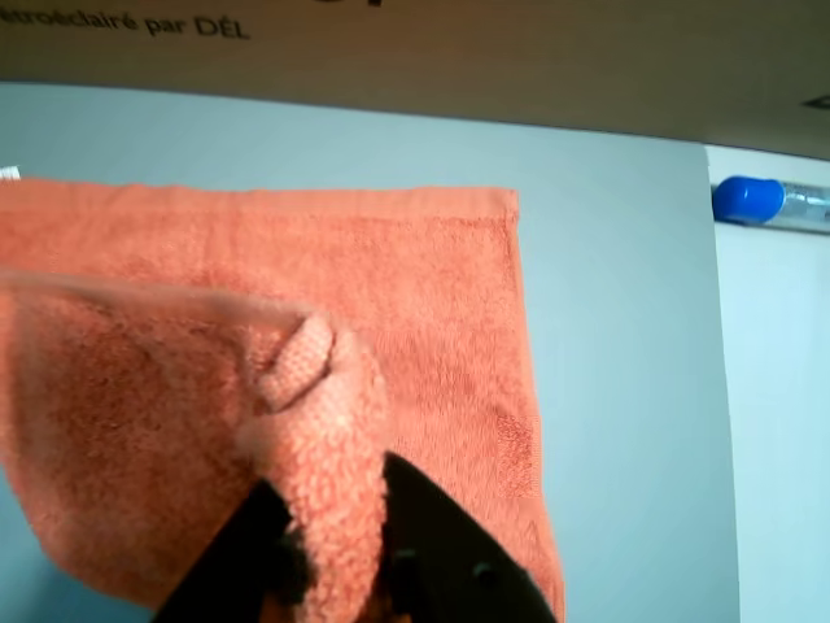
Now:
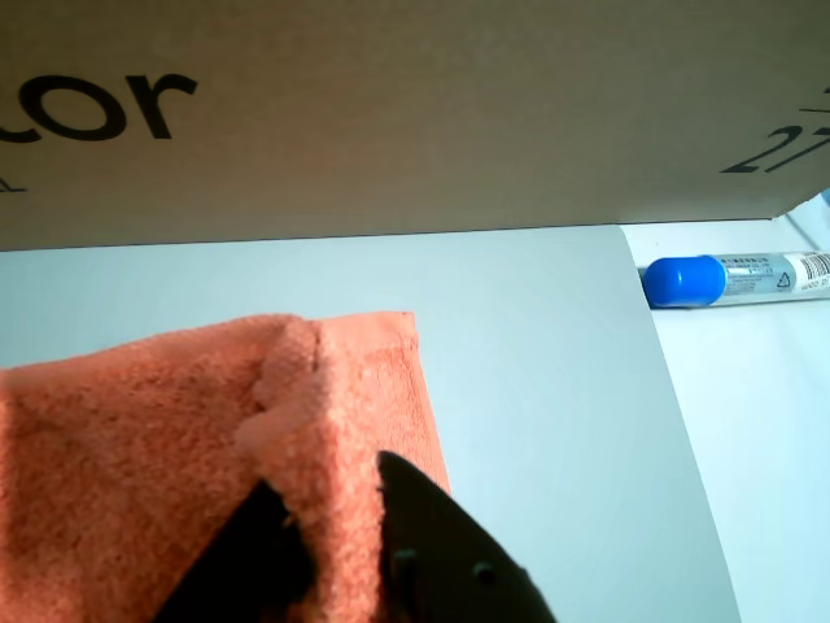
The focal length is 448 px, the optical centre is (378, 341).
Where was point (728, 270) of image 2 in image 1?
[787, 194]
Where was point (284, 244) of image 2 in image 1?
[418, 120]
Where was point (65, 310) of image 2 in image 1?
[247, 151]
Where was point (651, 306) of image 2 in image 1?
[716, 219]
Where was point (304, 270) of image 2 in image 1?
[431, 145]
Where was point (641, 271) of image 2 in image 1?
[713, 188]
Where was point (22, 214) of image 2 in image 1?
[234, 61]
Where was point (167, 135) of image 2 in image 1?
[378, 3]
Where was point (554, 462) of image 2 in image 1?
[611, 328]
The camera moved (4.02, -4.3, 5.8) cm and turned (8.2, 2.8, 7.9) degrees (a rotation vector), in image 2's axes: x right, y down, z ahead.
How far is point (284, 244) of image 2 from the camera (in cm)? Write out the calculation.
Same point in image 1: (418, 120)
Lens distortion: small
Without the rotation = (418, 120) rotated by (-8.2, -2.8, -7.9) degrees = (370, 193)
Shift in x = 370 - 284 = 86 px
Pixels from centre = 370 - 378 = -8 px
Depth = (focal length * move right - pixels from centre * move ahead) / shift = (448 * 4.02 - (-8) * 5.8) / 86 = (1800.96 - (-46.4)) / 86 = 1847.36 / 86 = 21.5 cm
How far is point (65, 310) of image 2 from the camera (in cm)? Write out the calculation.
Same point in image 1: (247, 151)
Lens distortion: small
Without the rotation = (247, 151) rotated by (-8.2, -2.8, -7.9) degrees = (210, 240)
Shift in x = 210 - 65 = 145 px
Pixels from centre = 210 - 378 = -168 px
Depth = (focal length * move right - pixels from centre * move ahead) / shift = (448 * 4.02 - (-168) * 5.8) / 145 = (1800.96 - (-974.4)) / 145 = 2775.36 / 145 = 19.1 cm
